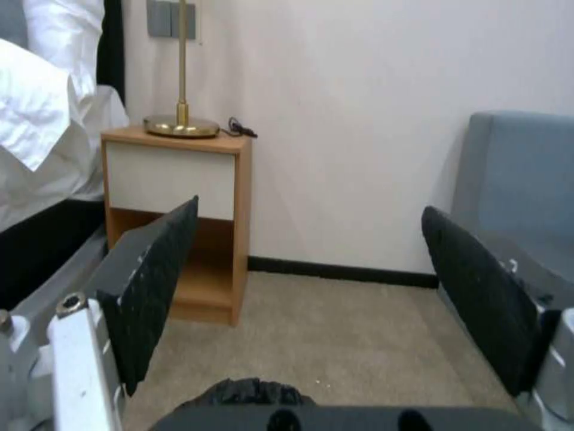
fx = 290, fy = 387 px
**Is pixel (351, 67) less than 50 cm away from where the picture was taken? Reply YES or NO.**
NO

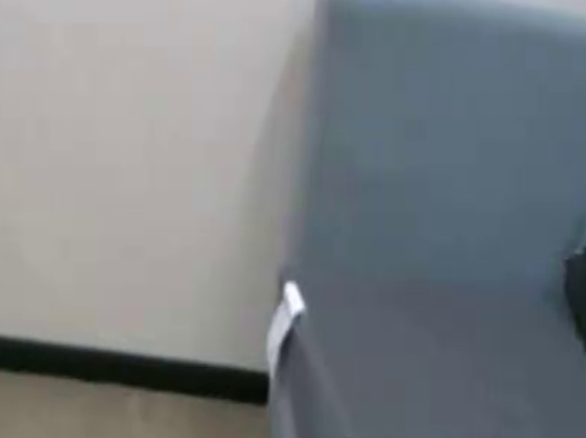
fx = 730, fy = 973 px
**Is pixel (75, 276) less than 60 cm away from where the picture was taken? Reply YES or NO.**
NO

